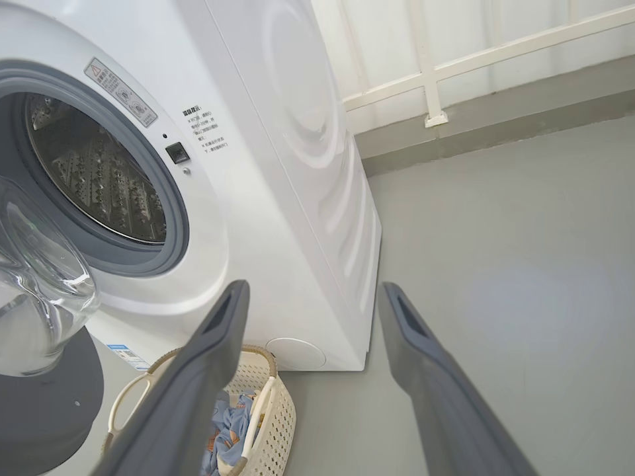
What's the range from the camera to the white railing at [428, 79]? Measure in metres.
0.984 m
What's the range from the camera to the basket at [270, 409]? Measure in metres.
0.446 m
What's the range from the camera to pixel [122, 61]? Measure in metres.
0.291 m
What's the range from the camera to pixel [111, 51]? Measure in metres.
0.288 m
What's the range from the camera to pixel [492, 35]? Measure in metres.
0.912 m
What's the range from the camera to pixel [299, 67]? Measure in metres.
0.471 m
